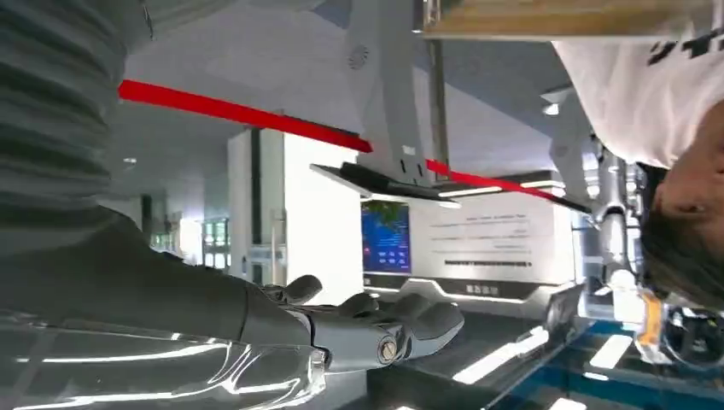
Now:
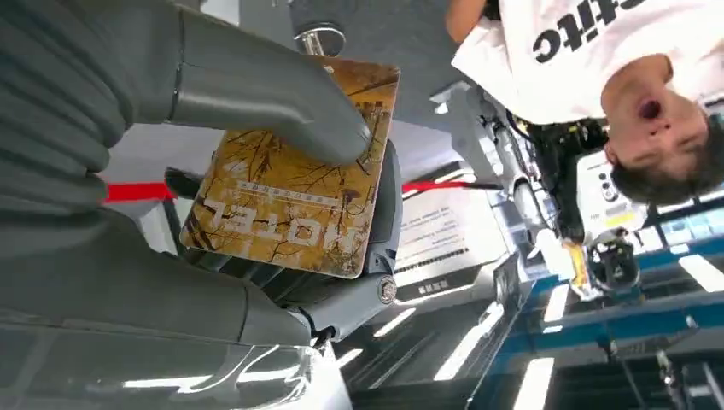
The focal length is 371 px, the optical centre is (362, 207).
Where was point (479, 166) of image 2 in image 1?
[572, 182]
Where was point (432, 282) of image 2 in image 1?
[483, 284]
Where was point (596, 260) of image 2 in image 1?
[676, 323]
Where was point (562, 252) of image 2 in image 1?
[636, 301]
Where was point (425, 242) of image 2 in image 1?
[488, 243]
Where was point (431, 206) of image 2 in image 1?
[508, 209]
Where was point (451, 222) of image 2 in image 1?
[522, 231]
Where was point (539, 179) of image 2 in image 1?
[638, 216]
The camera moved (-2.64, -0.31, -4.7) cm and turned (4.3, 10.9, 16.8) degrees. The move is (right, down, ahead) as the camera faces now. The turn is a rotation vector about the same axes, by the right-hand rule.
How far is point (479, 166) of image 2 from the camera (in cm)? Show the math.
In image 1: (572, 182)
Lens distortion: small
Corrected for the turn = (572, 182) rotated by (-4.3, -10.9, -16.8) degrees = (476, 166)
Shift in x = 476 - 479 = -3 px, too small to triangulate
Depth: about 328.1 cm
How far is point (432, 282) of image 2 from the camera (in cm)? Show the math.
In image 1: (483, 284)
Lens distortion: small
Corrected for the turn = (483, 284) rotated by (-4.3, -10.9, -16.8) degrees = (431, 282)
Shift in x = 431 - 432 = -1 px, too small to triangulate
Depth: about 767.3 cm
